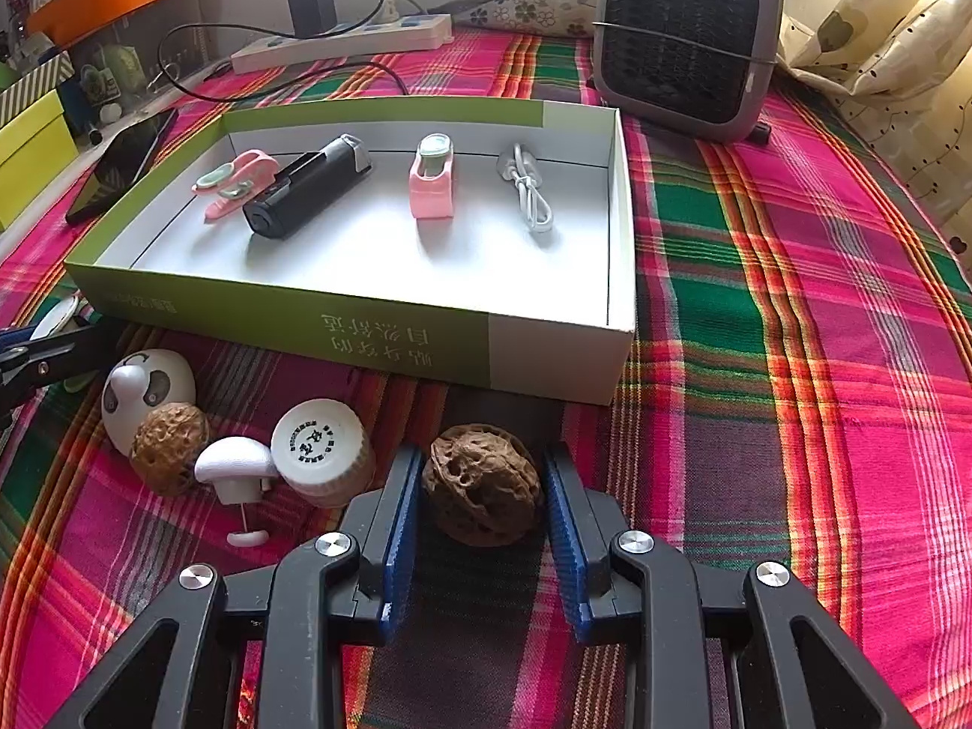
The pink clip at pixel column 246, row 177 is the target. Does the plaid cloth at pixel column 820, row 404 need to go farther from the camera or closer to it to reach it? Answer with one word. Farther
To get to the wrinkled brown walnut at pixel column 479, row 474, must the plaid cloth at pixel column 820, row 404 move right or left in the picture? Left
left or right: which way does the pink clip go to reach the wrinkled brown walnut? Right
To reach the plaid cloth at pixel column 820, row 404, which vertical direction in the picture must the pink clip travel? Down
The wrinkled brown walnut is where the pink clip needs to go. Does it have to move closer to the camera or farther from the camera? Closer
